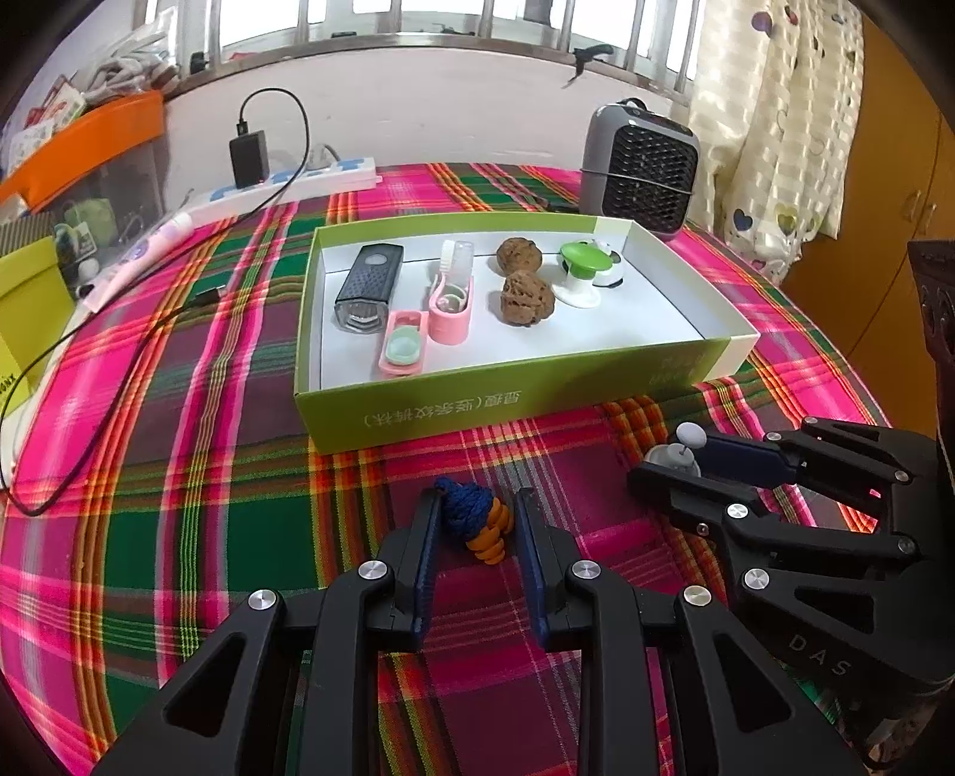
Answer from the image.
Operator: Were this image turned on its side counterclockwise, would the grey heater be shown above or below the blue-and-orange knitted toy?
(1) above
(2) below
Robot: (1) above
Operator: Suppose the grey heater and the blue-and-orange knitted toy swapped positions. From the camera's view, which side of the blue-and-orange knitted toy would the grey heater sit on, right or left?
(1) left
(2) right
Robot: (1) left
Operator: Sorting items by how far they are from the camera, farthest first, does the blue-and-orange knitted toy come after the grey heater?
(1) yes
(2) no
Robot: (1) yes
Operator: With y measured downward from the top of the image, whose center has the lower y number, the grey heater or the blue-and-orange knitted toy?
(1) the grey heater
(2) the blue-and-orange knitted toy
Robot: (1) the grey heater
